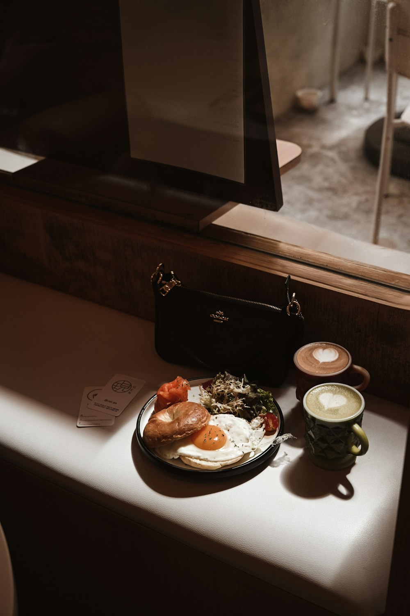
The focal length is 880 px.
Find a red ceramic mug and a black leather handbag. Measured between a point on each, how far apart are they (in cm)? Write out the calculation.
Red ceramic mug: pixel (325, 367), depth ≈ 131.9 cm
Black leather handbag: pixel (225, 330), depth ≈ 140.2 cm
Offset across the image ≈ 15.7 cm
Depth offset = 140.2 - 131.9 = 8.3 cm
Distance = √(offset across the image² + depth offset²) = √(15.7² + 8.3²) = 17.8 cm
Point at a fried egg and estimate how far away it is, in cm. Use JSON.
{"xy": [217, 441], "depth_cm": 127.3}
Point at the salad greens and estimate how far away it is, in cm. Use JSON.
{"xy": [236, 396], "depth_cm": 135.2}
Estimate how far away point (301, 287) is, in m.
1.387
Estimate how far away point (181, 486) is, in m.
1.258
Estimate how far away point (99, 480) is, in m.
1.277
